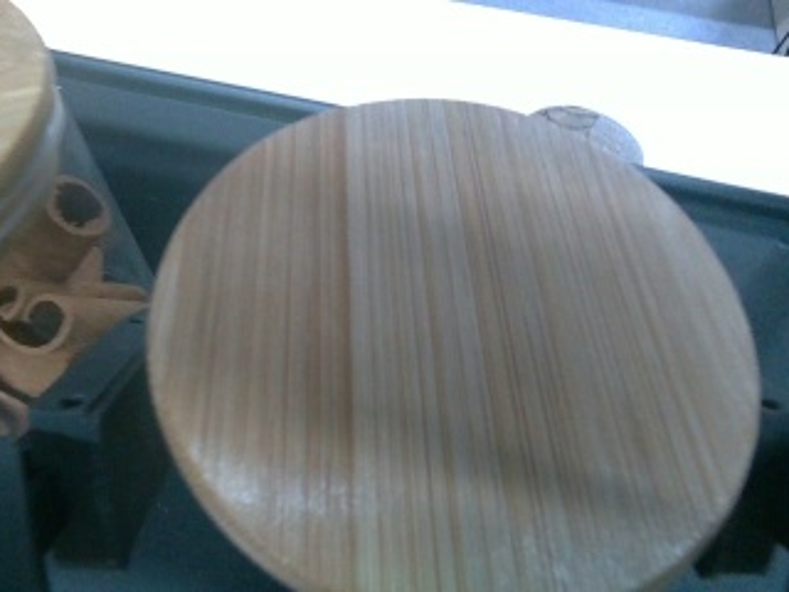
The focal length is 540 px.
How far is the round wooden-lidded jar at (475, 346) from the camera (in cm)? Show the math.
Actual span ≈ 6.1 cm
Edge pixels: (149, 346), (753, 346)
Apparent span = 753 - 149 = 604 px
Distance from the camera = focal length * actual span / apparent span = 540 * 6.1 / 604 = 5.5 cm
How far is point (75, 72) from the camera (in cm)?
20.8
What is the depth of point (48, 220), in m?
0.099
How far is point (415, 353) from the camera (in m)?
0.053
